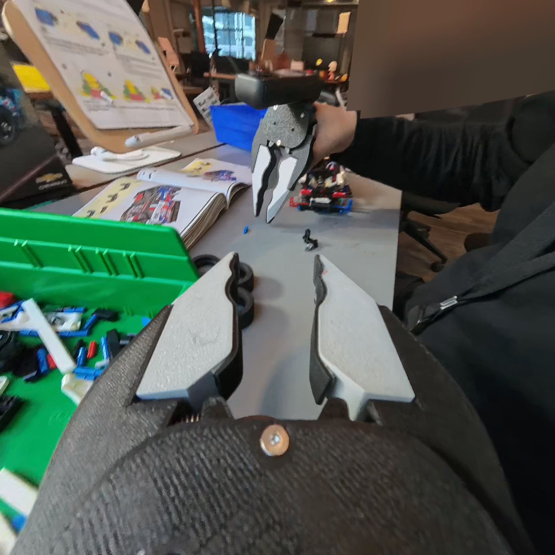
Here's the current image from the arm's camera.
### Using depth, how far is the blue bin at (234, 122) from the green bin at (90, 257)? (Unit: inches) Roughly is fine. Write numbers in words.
twenty-eight inches

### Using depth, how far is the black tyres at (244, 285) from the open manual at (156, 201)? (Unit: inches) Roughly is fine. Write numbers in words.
nine inches

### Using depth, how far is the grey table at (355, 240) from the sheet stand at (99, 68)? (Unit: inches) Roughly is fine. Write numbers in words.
twenty-four inches

